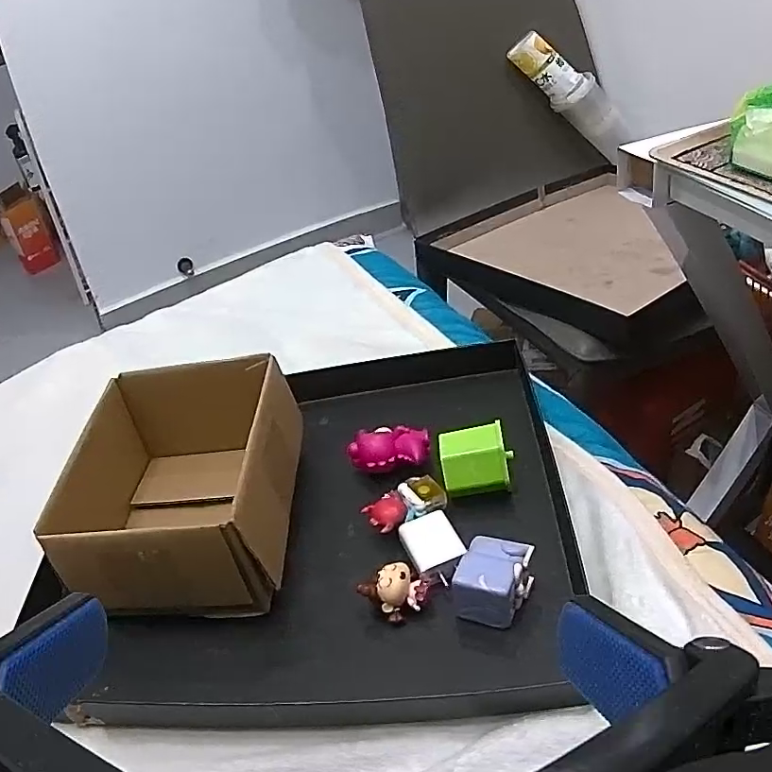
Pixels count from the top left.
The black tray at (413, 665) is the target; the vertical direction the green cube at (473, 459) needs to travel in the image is down.
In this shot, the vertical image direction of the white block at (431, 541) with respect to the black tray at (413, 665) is up.
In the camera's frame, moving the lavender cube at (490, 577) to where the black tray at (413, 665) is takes 4.8 centimetres to the left, 6.1 centimetres down and 1.0 centimetres forward.
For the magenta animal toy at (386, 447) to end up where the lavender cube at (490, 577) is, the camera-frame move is 5.7 centimetres to the right, 8.0 centimetres down and 13.5 centimetres back.
